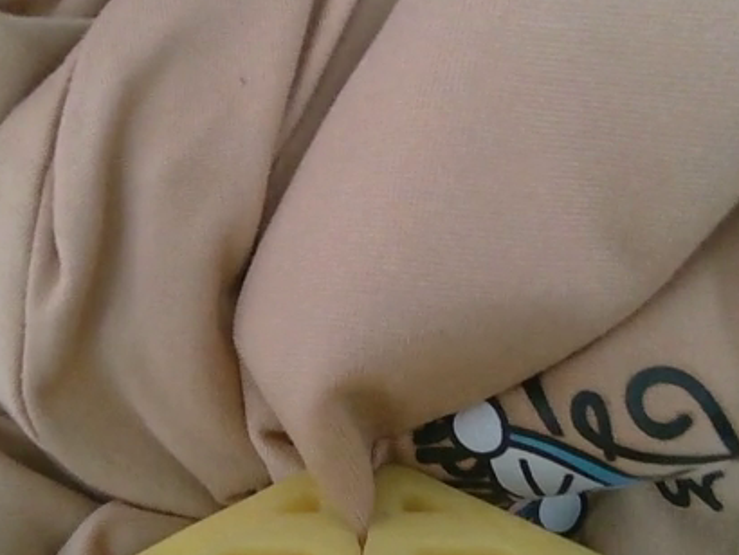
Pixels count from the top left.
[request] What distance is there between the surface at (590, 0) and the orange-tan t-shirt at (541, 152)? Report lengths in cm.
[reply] 1.4cm.
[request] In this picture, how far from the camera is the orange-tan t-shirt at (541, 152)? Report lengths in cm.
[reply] 6.7cm.
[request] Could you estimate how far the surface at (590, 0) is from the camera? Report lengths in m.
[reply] 0.062m.
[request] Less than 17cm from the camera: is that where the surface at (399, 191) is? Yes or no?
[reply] Yes.
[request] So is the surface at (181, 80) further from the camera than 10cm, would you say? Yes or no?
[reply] No.
